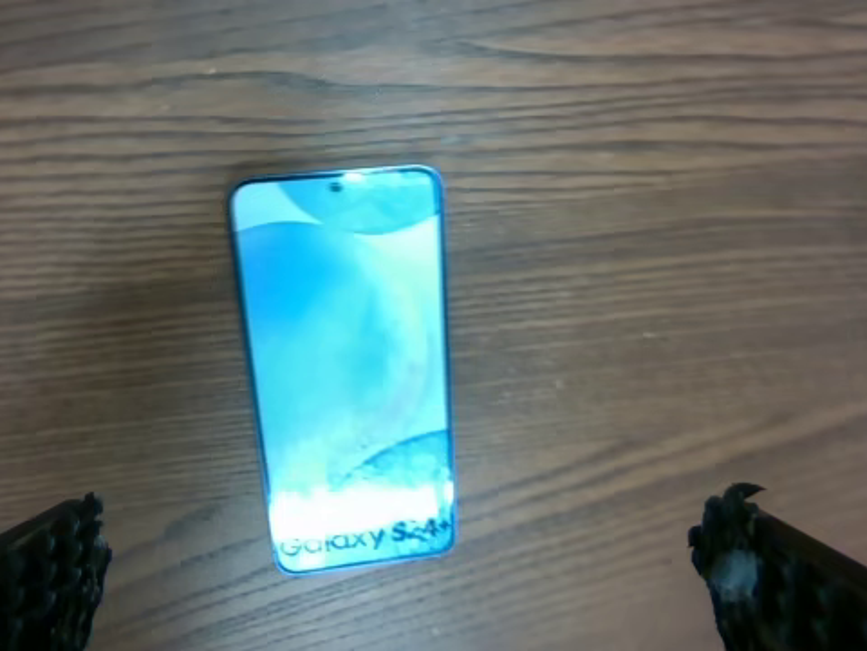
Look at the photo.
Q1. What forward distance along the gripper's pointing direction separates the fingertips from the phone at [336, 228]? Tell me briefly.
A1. Estimated 12.9 cm.

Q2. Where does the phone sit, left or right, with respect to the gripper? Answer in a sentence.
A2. It's left for the phone.

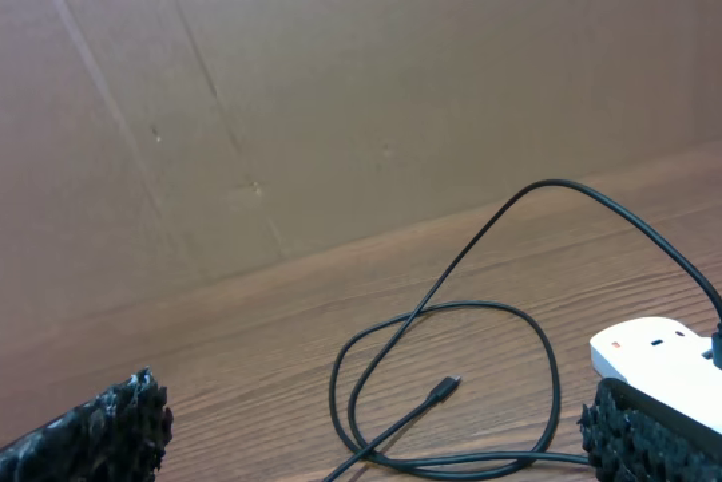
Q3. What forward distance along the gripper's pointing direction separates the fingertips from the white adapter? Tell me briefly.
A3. Estimated 15.7 cm.

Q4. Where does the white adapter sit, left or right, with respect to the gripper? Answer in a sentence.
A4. It's right for the white adapter.

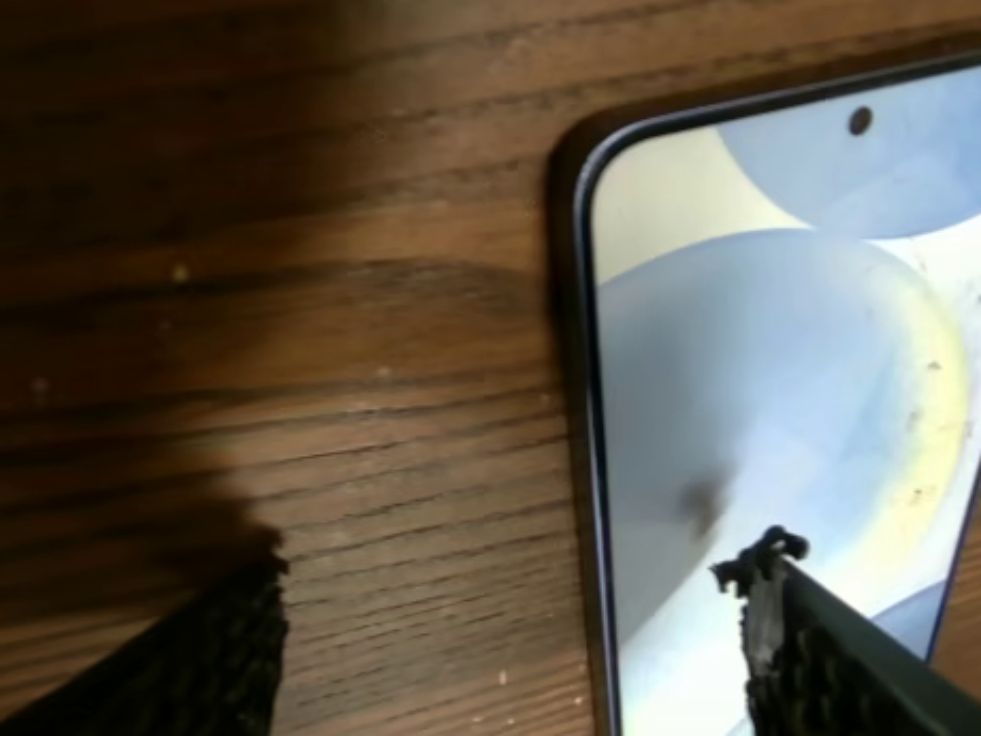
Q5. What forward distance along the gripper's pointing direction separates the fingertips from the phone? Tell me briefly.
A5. Estimated 1.9 cm.

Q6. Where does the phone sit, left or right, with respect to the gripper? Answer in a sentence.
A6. It's right for the phone.

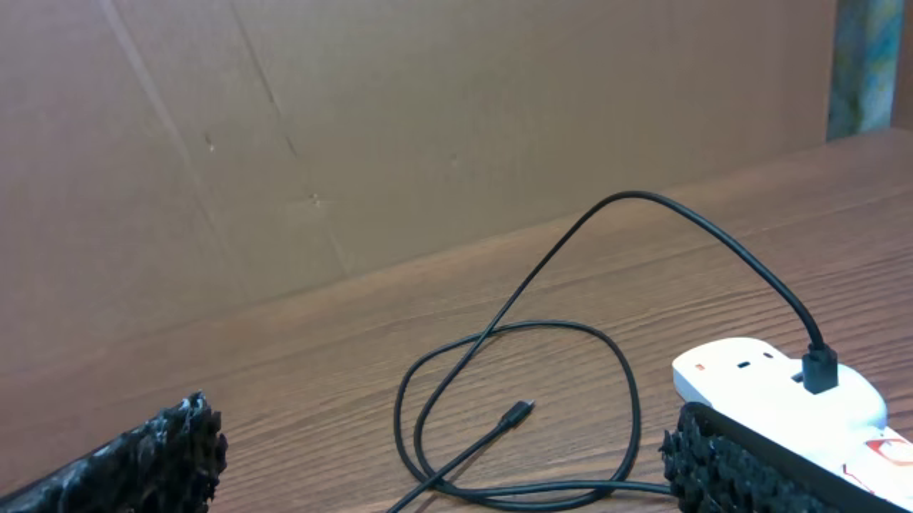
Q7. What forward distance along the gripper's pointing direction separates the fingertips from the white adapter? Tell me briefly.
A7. Estimated 15.9 cm.

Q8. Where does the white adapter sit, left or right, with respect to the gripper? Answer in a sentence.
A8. It's right for the white adapter.

